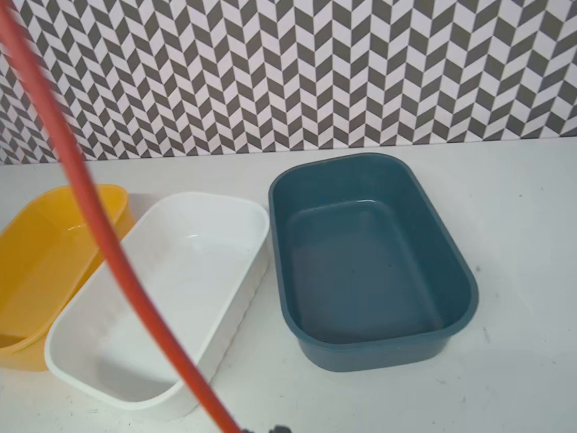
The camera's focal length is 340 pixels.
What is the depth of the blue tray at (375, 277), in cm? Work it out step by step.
Real span ≈ 24.3 cm
Edge pixels: (355, 155), (390, 365)
Span in pixels = √((390 - 355)² + (365 - 155)²) = 213 px
Depth = focal length · real span / span in pixels = 340 · 24.3 / 213 = 38.8 cm
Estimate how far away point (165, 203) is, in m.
0.468
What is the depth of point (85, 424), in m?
0.365
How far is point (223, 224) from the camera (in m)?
0.472
